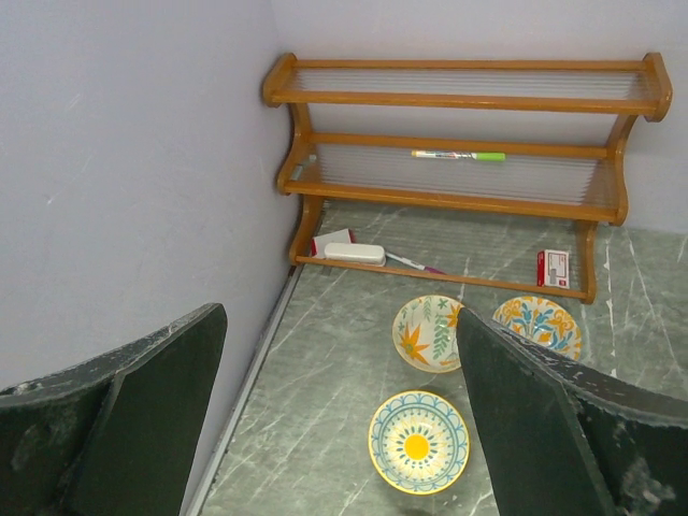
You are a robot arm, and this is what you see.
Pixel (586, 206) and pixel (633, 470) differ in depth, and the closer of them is pixel (633, 470).
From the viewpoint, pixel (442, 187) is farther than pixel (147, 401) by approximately 26.2 inches.
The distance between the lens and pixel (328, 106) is 27.7 inches.
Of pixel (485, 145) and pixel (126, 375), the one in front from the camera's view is pixel (126, 375).
